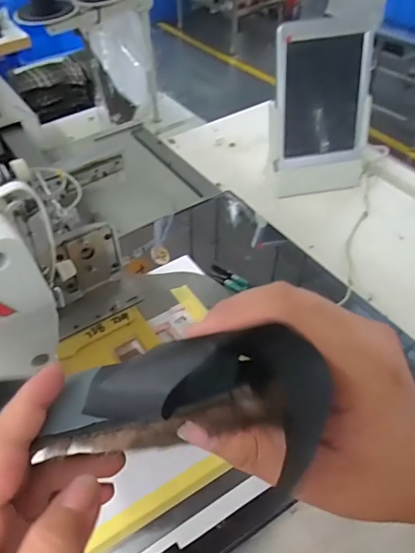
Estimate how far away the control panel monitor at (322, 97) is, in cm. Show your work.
Endpoints: (327, 17), (316, 193)
True span ≈ 29.2 cm
Span in pixels = √((327 - 316)² + (193 - 17)²) = 176 px
Focal length ≈ 420 px
Depth = focal length · true span / span in pixels = 420 · 29.2 / 176 = 69.7 cm
